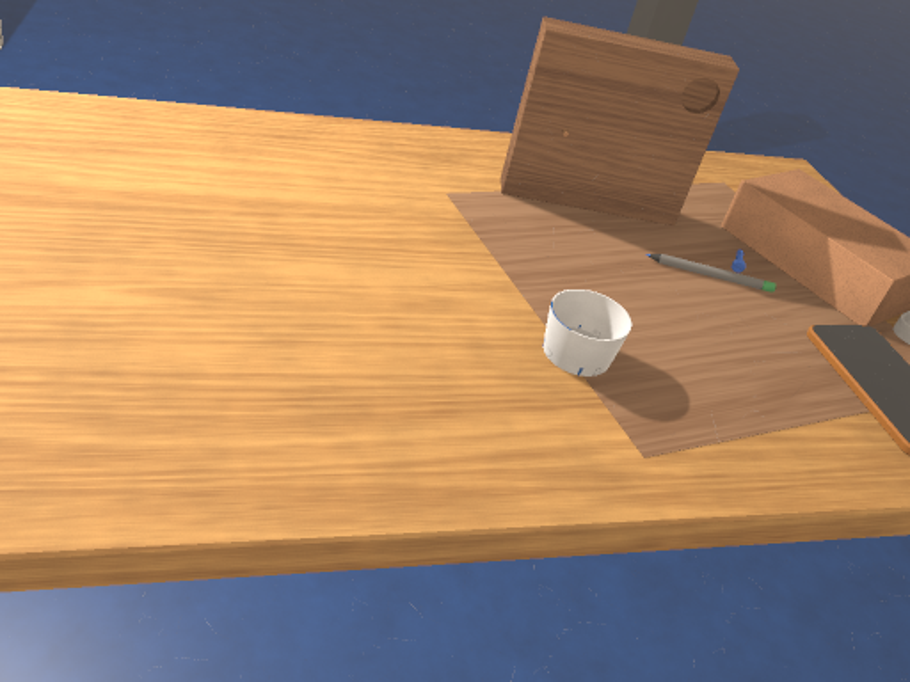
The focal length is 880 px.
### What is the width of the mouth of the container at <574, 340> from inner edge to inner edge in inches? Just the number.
2.2

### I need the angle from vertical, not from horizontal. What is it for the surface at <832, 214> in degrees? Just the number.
90

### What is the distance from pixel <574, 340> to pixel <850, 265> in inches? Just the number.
11.6

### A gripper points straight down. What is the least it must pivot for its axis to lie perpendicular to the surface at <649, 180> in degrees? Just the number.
90

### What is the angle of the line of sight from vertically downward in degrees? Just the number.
53

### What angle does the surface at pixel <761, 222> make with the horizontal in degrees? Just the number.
90

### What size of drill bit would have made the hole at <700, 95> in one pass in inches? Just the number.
1.2

